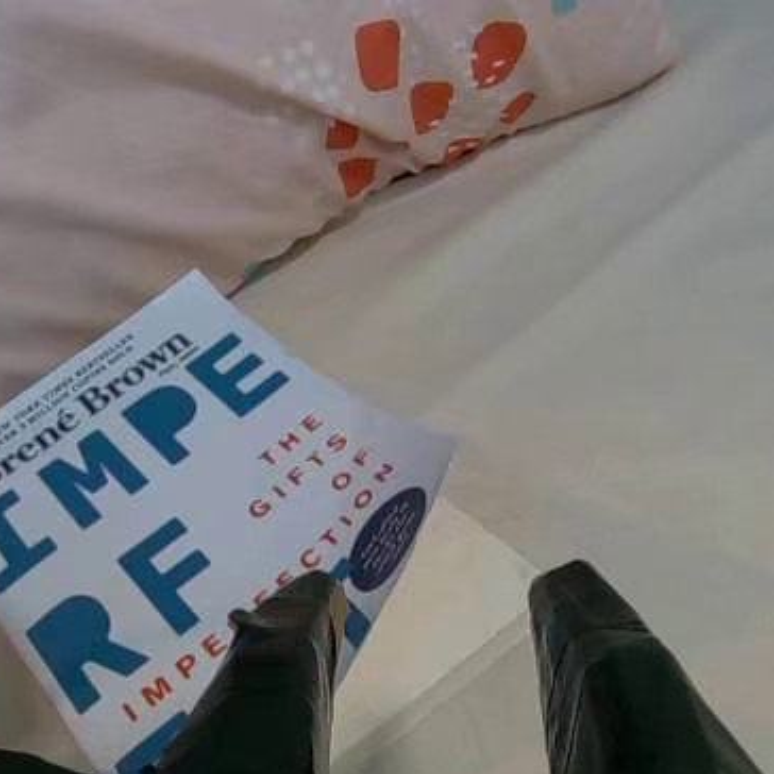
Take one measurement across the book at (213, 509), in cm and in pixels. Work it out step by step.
Actual span ≈ 13.8 cm
Opposite edges: (19, 649), (361, 403)
Span in the image = √((361 - 19)² + (649 - 403)²) = 421 px
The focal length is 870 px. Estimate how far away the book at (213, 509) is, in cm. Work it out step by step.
Distance = focal length × actual span / span in the image = 870 × 13.8 / 421 = 28.5 cm
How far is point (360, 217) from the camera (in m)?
0.451
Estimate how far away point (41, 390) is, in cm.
33.1
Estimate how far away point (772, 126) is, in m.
0.503
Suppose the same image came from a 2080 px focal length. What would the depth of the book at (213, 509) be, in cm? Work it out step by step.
Distance = focal length × actual span / span in the image = 2080 × 13.8 / 421 = 68.2 cm
